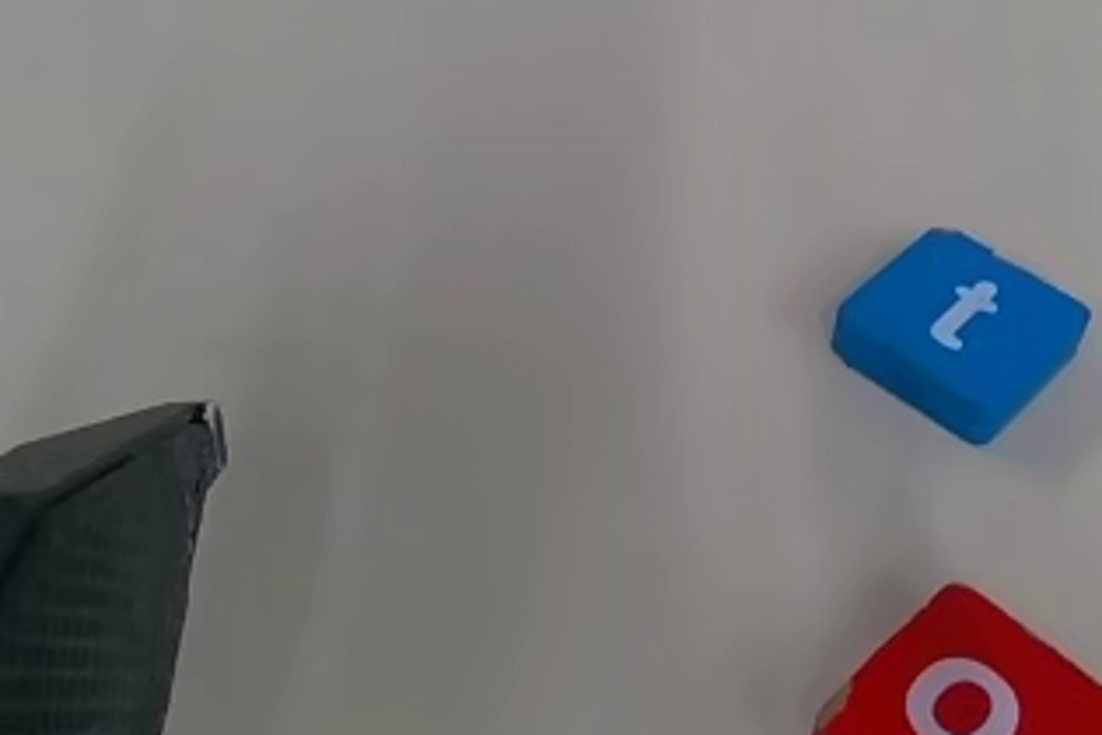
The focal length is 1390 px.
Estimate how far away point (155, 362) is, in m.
0.217
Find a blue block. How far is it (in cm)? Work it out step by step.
Pixel: (956, 330)
Endpoints: (876, 277), (1044, 384)
Size in the image = sqrt((1044 - 876)**2 + (384 - 277)**2) = 199 px
True size ~ 3.1 cm
Depth = focal length * true size / size in the image = 1390 * 3.1 / 199 = 21.7 cm
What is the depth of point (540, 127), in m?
0.258
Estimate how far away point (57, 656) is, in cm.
7.3
